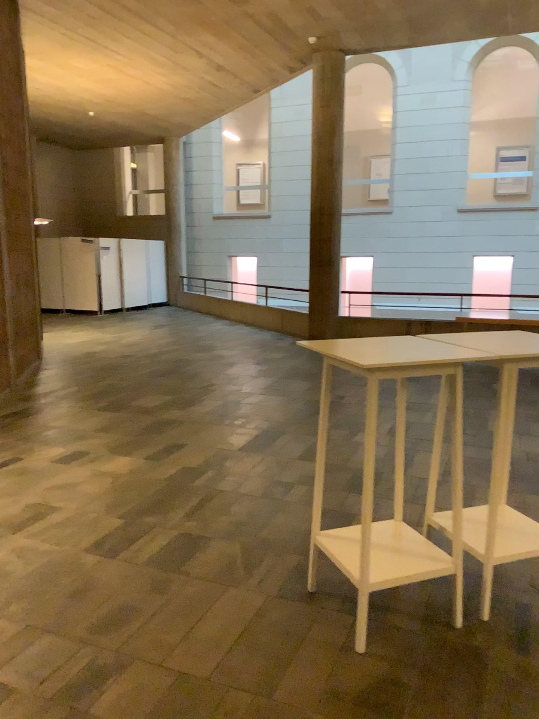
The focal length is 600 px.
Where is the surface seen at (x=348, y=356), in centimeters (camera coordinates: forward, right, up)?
(234, 30, 0)

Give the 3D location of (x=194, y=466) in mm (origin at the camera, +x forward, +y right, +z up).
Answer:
(4352, -562, -795)

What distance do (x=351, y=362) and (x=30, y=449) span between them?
10.6 ft

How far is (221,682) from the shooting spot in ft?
7.16

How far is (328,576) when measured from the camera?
281cm

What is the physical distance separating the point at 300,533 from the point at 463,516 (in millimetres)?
1027

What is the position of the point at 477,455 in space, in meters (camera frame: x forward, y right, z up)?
(4.32, 1.50, -0.71)

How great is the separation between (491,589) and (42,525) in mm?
2438

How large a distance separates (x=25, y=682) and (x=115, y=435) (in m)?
2.85

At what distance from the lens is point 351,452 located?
459 cm

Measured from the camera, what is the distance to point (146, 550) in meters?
3.14

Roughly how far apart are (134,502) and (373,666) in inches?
76.3

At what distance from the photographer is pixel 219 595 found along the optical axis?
2.74 metres

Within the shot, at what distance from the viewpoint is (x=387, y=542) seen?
262 centimetres

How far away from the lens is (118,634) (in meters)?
2.45

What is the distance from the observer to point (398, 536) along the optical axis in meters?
2.69

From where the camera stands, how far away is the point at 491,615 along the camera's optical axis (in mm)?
2586

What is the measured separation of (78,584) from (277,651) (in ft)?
3.45
